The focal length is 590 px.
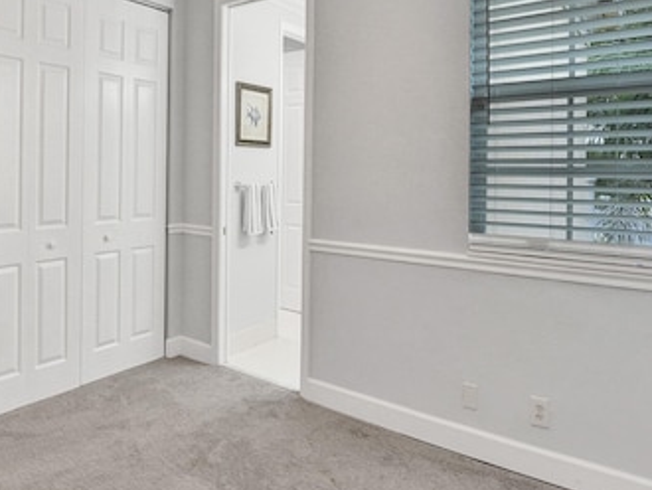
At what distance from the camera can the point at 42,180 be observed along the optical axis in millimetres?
2952

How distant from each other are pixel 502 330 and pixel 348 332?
0.78 metres

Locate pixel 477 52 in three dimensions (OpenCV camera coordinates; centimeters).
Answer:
(65, -86, 265)

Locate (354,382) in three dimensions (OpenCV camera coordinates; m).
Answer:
(0.12, 0.68, 3.18)

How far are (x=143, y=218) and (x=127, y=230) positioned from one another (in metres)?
0.14

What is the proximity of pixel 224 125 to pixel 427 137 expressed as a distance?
1404mm

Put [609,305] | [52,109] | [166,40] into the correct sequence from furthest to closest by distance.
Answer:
[166,40]
[52,109]
[609,305]

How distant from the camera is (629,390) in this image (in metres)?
2.48

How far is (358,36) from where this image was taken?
9.70 feet

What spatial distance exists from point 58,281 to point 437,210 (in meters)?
2.01

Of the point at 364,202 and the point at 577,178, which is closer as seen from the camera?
the point at 577,178

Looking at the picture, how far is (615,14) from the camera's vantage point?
2332 mm

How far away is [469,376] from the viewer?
2.82 metres

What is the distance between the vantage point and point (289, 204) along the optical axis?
5.07m

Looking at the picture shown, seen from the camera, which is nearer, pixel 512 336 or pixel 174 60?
pixel 512 336

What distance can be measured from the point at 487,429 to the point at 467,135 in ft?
4.19

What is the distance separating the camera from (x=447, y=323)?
2.87 m

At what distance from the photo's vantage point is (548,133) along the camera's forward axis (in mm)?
2513

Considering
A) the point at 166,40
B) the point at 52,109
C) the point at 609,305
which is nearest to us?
the point at 609,305

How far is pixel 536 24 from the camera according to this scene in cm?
251

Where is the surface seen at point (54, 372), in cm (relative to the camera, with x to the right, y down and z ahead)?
(-147, 68, 314)

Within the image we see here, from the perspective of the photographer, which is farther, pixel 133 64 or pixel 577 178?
pixel 133 64

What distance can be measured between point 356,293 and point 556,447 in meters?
1.05
